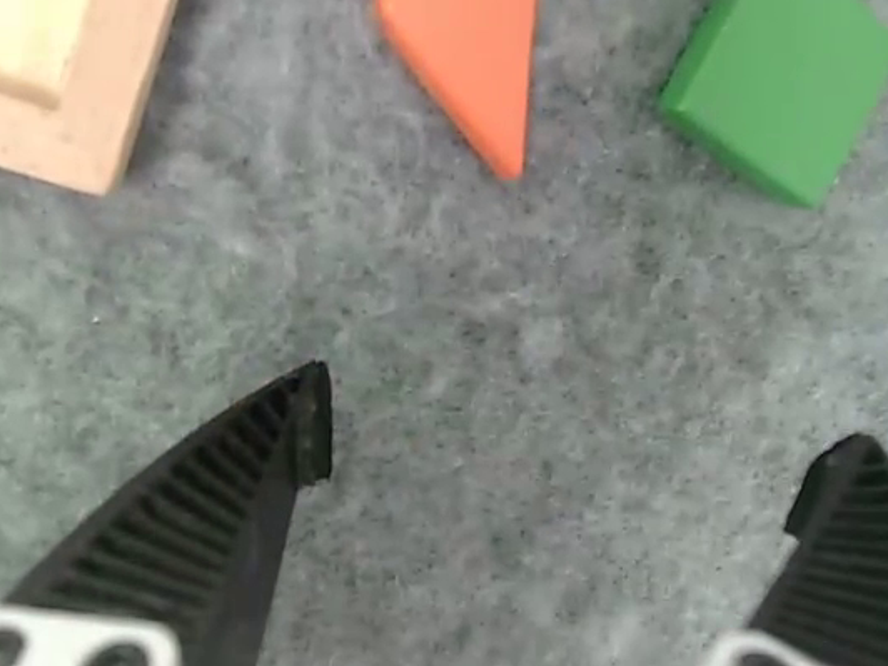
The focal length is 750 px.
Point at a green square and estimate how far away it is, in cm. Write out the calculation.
Location: (778, 67)
Endpoints: (701, 18), (865, 122)
Size in pixels = sqrt((865 - 701)^2 + (122 - 18)^2) = 194 px
True size ≈ 3.6 cm
Depth = focal length * true size / size in pixels = 750 * 3.6 / 194 = 13.9 cm
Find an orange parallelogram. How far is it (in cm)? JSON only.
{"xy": [461, 2], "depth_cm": 11.8}
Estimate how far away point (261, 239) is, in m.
0.124
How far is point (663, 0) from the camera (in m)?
0.136
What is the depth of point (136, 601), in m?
0.079
